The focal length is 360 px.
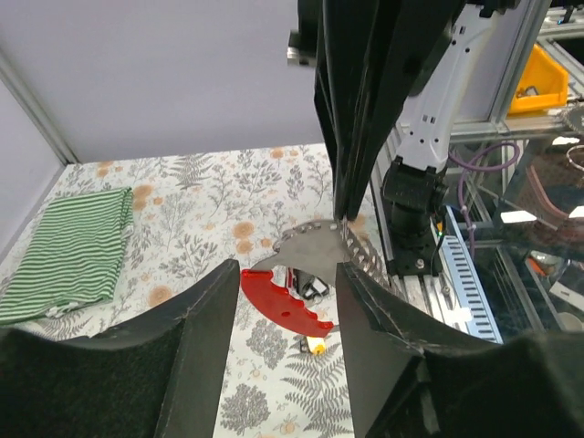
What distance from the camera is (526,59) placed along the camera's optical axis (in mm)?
683

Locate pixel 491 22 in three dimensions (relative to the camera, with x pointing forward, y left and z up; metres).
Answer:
(0.391, -0.220, 0.225)

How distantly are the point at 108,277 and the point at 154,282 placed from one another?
8.0cm

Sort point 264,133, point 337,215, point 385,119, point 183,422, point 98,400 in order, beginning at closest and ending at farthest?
point 98,400, point 183,422, point 385,119, point 337,215, point 264,133

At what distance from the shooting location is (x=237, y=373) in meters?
0.479

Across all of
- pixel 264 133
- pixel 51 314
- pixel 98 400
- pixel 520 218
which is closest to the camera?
pixel 98 400

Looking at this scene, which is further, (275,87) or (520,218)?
(275,87)

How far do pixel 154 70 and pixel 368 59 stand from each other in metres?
0.720

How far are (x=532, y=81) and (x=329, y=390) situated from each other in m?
0.861

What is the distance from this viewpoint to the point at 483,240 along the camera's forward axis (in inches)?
22.91

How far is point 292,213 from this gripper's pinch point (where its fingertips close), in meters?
0.517

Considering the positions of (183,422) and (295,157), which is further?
(295,157)

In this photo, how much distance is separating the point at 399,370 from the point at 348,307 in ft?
0.187

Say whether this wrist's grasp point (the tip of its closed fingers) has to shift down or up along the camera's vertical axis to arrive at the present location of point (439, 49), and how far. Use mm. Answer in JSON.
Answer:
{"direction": "up", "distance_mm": 99}

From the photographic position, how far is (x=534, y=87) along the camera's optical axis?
0.839m

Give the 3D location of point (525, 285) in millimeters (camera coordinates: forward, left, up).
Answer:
(520, -342, -91)

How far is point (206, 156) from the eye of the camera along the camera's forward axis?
32.06 inches

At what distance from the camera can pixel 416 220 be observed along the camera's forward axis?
21.88 inches

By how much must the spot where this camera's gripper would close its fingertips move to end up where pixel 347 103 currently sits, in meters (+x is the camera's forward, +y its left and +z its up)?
(0.002, -0.026, 0.070)

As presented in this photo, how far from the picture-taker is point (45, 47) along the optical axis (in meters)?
0.700

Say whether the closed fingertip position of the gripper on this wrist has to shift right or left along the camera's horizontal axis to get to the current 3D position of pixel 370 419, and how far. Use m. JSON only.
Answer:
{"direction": "right", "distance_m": 0.022}

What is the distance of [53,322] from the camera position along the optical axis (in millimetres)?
561

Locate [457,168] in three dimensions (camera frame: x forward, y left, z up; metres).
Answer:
(0.710, -0.329, 0.112)

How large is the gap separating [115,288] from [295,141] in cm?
50.8

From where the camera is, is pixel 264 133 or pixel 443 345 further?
pixel 264 133

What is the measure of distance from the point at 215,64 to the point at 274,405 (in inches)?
25.03

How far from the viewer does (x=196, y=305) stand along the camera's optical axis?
0.302ft
